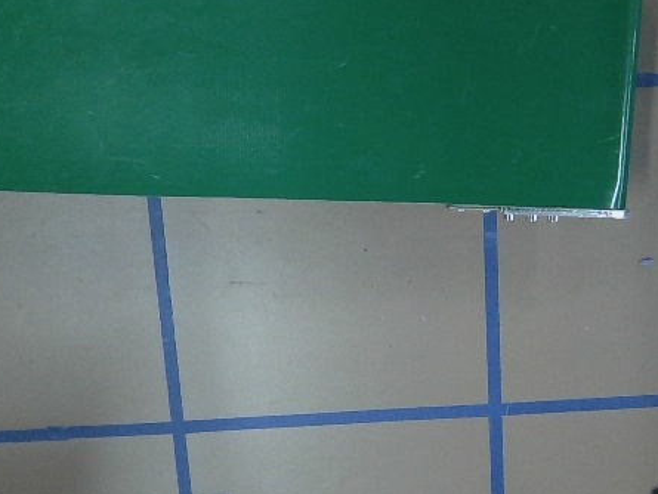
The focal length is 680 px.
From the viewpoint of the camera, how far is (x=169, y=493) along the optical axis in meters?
0.556

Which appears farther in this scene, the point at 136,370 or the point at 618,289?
the point at 136,370

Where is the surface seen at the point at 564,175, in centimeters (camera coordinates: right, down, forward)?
(14.7, -4.5, 41.8)

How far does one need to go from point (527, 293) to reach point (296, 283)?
174 millimetres

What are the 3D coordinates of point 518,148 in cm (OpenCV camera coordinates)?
(11.8, -6.1, 41.8)

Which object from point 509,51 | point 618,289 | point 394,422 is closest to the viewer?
point 509,51

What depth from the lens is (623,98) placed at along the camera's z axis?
1.338 feet

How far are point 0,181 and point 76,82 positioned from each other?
0.263 feet

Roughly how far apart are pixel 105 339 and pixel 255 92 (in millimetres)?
234

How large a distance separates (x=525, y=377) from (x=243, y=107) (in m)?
0.290

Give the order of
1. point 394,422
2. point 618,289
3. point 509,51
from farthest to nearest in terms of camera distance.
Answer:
point 394,422 → point 618,289 → point 509,51

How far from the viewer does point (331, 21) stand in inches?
16.43

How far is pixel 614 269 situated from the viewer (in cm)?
49.5

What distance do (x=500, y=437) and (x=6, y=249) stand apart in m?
0.401

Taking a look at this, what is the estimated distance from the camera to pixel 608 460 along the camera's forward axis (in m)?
0.521

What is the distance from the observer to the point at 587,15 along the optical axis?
40.2cm

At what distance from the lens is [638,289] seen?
0.496 m

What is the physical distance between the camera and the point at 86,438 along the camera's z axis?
1.815 feet

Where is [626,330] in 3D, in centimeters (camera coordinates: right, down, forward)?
(22.6, 6.4, 50.2)

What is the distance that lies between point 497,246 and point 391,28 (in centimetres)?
18.0

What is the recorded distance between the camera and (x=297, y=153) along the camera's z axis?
431mm

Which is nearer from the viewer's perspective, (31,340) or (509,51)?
(509,51)

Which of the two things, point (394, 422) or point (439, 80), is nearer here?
point (439, 80)
